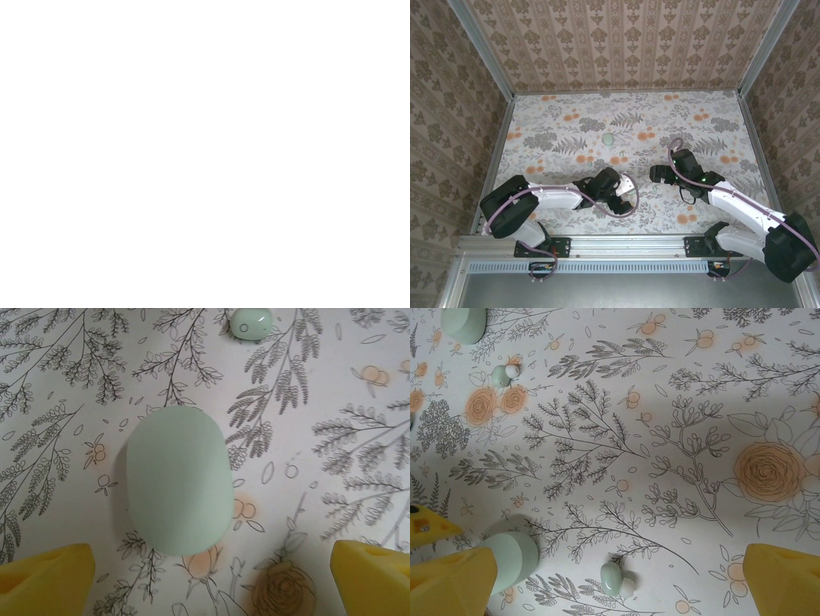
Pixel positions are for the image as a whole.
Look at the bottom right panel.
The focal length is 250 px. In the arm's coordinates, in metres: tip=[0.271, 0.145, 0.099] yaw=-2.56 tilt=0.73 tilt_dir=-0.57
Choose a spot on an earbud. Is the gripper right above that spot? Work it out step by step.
Earbud: at (617, 577)
Where the gripper would land: (662, 538)
Error right in the image: about -0.030 m
Error up in the image: about -0.024 m
Image right, in the arm's axes = (cos(yaw), sin(yaw)) = (cos(-2.56), sin(-2.56)) = (-0.836, -0.549)
Image up, in the arm's axes = (-sin(yaw), cos(yaw)) = (0.549, -0.836)
Move = error right * image right + error up * image up = -0.030 * (-0.836, -0.549) + (-0.024) * (0.549, -0.836) = (0.012, 0.037) m
Target = tip + move = (0.271, 0.145) + (0.012, 0.037) = (0.283, 0.182) m
Length of the move = sqrt(0.012^2 + 0.037^2) = 0.039 m
Lined up (within 0.02 m)? 0.039 >= 0.02, so no
